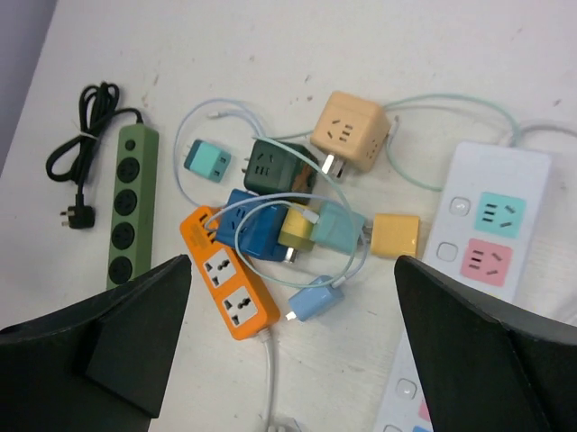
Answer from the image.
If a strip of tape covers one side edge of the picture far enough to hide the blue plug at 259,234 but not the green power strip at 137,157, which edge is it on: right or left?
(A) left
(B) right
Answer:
B
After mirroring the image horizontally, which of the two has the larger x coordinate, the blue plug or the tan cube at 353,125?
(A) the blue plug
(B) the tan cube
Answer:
A
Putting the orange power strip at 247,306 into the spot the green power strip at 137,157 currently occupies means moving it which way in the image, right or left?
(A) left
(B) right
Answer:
A
